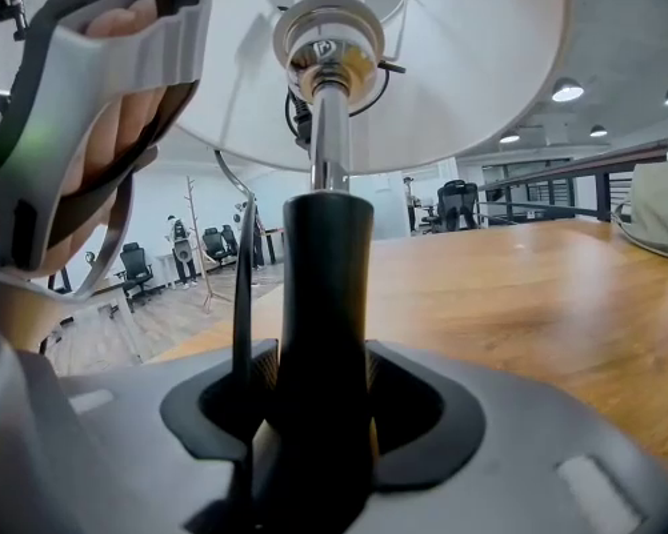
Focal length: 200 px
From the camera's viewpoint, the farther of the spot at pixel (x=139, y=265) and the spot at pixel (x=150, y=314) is the spot at pixel (x=139, y=265).
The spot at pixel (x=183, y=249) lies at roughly 3.15m from the camera.
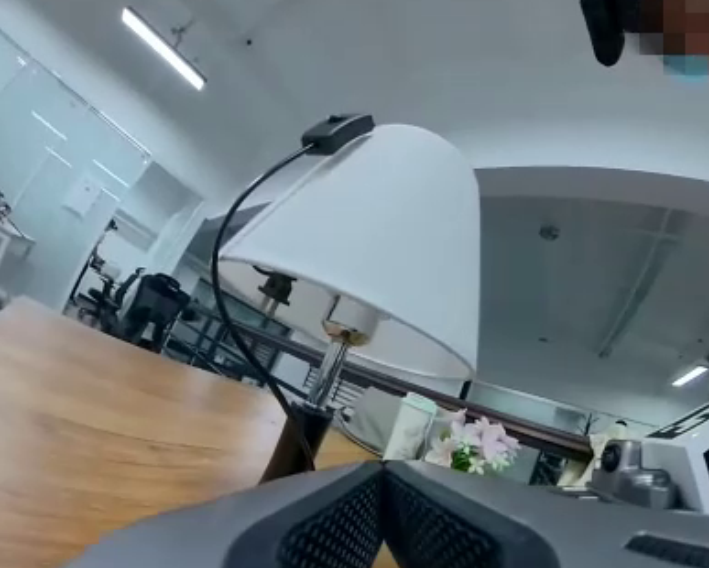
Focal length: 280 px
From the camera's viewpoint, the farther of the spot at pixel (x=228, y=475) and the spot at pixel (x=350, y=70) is the spot at pixel (x=350, y=70).
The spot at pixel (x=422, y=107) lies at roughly 2.31m from the camera.
